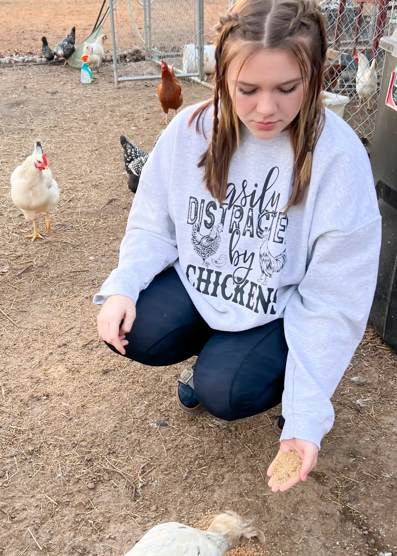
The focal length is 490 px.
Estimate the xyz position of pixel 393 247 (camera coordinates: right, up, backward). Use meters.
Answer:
(0.82, 0.13, -2.04)

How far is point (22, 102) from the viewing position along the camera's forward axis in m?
5.98

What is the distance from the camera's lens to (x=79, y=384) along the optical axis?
211 centimetres

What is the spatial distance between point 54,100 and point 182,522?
224 inches

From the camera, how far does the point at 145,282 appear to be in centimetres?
159

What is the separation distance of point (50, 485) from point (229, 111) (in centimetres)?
136

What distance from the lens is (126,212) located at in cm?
363

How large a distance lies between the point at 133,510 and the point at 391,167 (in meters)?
1.63

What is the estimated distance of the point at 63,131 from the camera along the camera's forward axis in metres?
5.09

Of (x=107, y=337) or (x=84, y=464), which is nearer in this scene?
(x=107, y=337)

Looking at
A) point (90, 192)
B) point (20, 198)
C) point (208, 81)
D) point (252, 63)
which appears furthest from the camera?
point (208, 81)

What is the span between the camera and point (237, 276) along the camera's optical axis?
4.96ft

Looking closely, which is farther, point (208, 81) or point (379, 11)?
point (208, 81)

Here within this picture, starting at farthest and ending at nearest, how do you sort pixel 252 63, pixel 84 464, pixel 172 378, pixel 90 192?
pixel 90 192, pixel 172 378, pixel 84 464, pixel 252 63

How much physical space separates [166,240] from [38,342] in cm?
109

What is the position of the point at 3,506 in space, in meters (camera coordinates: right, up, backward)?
(-0.65, -0.76, -1.62)

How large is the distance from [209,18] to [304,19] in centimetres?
1050

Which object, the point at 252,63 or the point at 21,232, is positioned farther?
the point at 21,232

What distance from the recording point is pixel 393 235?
2028 mm

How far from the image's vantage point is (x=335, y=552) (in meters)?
1.44

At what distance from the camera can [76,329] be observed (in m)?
2.46

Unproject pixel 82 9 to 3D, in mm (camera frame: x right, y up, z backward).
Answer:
(-2871, 6664, -12090)

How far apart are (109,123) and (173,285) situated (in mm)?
4129
